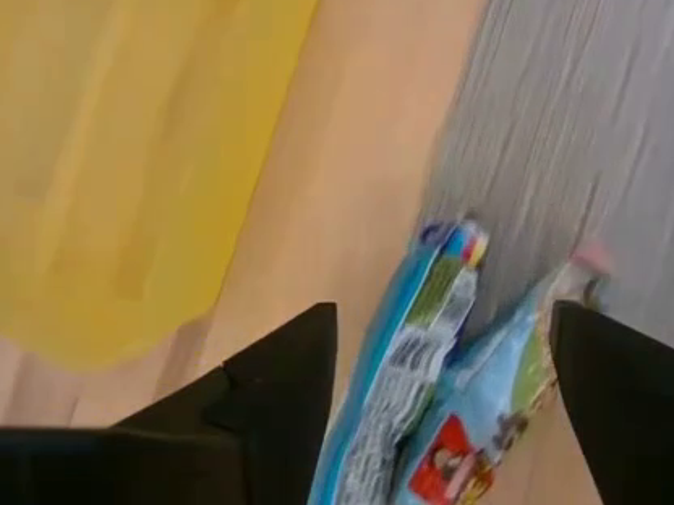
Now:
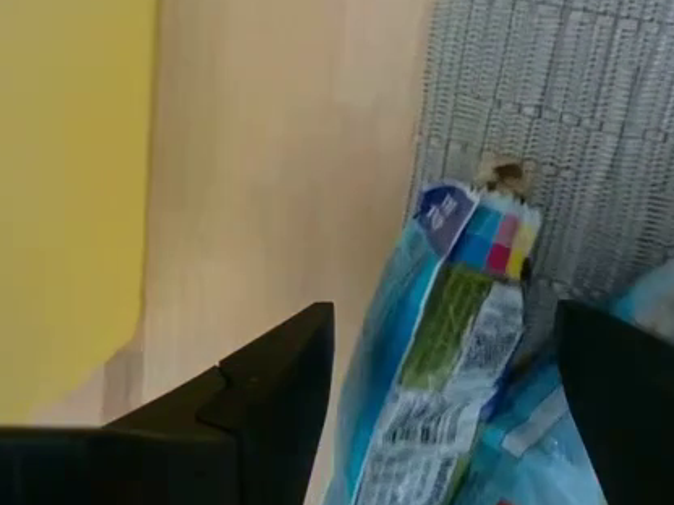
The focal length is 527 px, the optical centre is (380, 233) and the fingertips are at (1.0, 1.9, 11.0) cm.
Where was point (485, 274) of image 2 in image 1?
[460, 260]
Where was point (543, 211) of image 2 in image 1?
[489, 237]
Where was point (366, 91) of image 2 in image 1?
[399, 167]
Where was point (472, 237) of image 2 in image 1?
[455, 240]
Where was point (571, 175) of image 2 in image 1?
[504, 222]
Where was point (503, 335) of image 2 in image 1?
[464, 298]
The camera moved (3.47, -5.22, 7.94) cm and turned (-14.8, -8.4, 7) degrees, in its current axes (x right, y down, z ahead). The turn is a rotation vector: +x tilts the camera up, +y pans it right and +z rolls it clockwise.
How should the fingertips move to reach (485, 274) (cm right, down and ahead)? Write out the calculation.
Match in image 1: (460, 260)
Lens distortion: small
Without the rotation = (460, 260) rotated by (14.8, 8.4, -7) degrees = (539, 105)
Shift in y = 105 - 274 = -169 px
Pixels from centre = 105 - 233 = -128 px
Depth = (focal length · move down - pixels from centre · move ahead) / shift = (527 · (-5.22) - (-128) · 7.94) / (-169) = (-2750.94 - (-1016.32)) / (-169) = -1734.62 / (-169) = 10.3 cm
Right of the camera = (x - centre x) · depth / focal length = (485 - 380) · 10.3 / 527 = 2.1 cm
Down from the camera = (y - centre y) · depth / focal length = (274 - 233) · 10.3 / 527 = 0.8 cm
Offset = (right, down, depth) - fingertips = (2.1, 0.8, 10.3) - (1.0, 1.9, 11.0) = (1.1, -1.1, -0.7) cm
Between the fingers? maybe
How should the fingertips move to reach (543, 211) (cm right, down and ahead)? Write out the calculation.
Match in image 1: (489, 237)
Lens distortion: small
Without the rotation = (489, 237) rotated by (14.8, 8.4, -7) degrees = (569, 76)
Shift in y = 76 - 211 = -135 px
Pixels from centre = 76 - 233 = -157 px
Depth = (focal length · move down - pixels from centre · move ahead) / shift = (527 · (-5.22) - (-157) · 7.94) / (-135) = (-2750.94 - (-1246.58)) / (-135) = -1504.36 / (-135) = 11.1 cm
Right of the camera = (x - centre x) · depth / focal length = (543 - 380) · 11.1 / 527 = 3.4 cm
Down from the camera = (y - centre y) · depth / focal length = (211 - 233) · 11.1 / 527 = -0.5 cm
Offset = (right, down, depth) - fingertips = (3.4, -0.5, 11.1) - (1.0, 1.9, 11.0) = (2.4, -2.4, 0.1) cm
Between the fingers? no
